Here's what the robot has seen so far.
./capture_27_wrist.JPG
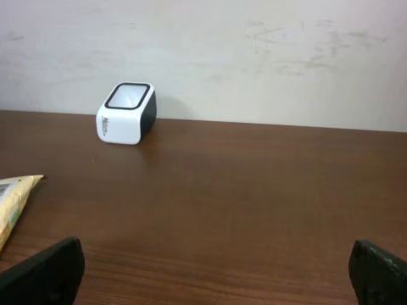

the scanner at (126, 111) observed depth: 0.522 meters
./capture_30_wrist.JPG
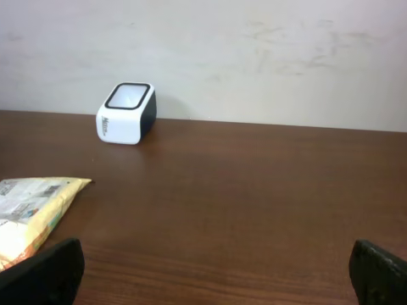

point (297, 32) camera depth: 0.519 meters
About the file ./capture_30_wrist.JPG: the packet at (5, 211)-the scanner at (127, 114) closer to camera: The packet
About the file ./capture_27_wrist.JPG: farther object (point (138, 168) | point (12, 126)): Point (12, 126)
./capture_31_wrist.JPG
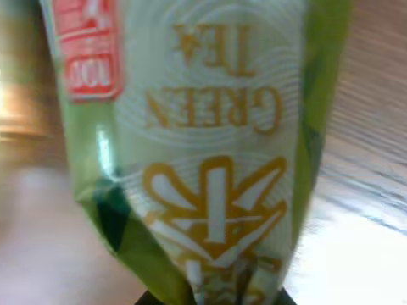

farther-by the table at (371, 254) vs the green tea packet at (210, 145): 0.058 meters
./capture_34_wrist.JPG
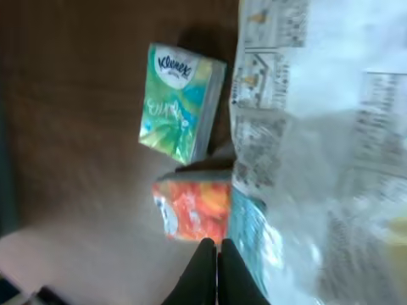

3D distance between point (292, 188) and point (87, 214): 0.270 meters
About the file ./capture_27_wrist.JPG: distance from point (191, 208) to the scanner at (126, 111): 0.245 meters
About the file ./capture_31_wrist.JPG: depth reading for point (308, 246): 0.127 meters
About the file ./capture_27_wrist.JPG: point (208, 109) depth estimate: 0.628 meters
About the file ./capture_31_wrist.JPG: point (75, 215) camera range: 0.162 meters
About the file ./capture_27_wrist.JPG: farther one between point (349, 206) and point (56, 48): Point (56, 48)
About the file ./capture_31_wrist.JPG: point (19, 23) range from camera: 0.117 meters
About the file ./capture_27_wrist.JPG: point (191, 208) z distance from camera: 0.376 meters
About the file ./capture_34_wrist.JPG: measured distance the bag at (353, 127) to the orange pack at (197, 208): 0.118 meters
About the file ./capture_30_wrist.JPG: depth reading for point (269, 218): 0.356 meters
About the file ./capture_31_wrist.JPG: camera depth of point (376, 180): 0.109 meters
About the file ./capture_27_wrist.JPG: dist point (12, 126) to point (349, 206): 0.694 meters
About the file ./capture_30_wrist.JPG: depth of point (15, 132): 0.602 meters
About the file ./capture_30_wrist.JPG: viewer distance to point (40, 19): 0.599 meters
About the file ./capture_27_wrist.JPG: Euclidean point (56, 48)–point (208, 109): 0.365 meters
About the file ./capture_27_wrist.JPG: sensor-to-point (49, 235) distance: 0.340 meters
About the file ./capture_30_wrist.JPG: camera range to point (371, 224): 0.339 meters
